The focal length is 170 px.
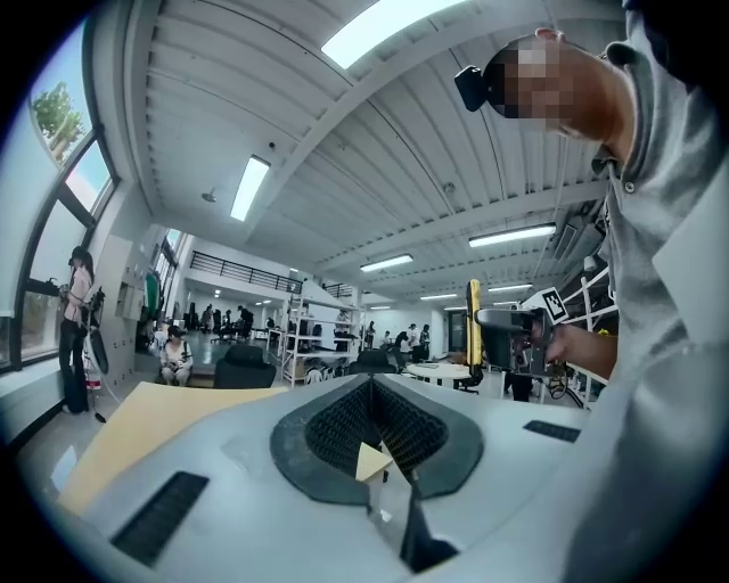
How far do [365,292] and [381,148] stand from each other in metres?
4.08

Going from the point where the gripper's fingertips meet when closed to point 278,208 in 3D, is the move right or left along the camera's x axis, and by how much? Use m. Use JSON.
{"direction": "left", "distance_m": 1.404}

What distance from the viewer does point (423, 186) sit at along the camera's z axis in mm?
1833

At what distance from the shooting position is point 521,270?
12.128ft

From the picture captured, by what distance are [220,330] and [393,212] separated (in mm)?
6328

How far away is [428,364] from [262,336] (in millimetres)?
6127

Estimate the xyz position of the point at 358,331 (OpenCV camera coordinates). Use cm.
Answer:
(-32.7, 113.4, 458.2)

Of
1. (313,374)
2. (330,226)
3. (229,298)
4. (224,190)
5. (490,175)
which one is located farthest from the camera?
(229,298)

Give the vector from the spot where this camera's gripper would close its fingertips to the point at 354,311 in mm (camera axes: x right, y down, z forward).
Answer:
(-434, 531, 4580)

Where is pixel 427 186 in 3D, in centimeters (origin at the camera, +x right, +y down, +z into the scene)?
(68.6, -125.0, 182.2)

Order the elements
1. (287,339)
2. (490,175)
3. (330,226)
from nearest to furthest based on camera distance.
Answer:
1. (490,175)
2. (330,226)
3. (287,339)

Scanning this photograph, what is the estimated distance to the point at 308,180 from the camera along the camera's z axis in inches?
71.41

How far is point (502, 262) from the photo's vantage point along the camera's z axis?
3397 millimetres

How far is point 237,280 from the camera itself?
5.18 metres

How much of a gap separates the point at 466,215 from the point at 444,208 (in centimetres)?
33.1

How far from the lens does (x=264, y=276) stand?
553.4cm

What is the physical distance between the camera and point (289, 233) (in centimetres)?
299.5

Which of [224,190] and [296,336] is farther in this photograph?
[296,336]

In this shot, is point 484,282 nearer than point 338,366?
No

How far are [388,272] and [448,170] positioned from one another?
3190mm

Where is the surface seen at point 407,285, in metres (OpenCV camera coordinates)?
(1.132, -0.155, 5.200)

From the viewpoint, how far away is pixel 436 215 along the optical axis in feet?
7.62

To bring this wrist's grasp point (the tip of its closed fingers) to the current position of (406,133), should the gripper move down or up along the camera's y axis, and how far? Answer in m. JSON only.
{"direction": "up", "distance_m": 1.473}

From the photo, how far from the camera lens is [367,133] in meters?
1.25

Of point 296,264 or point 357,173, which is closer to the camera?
point 357,173

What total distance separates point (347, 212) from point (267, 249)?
228.0cm

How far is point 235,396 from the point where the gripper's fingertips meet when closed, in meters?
1.25
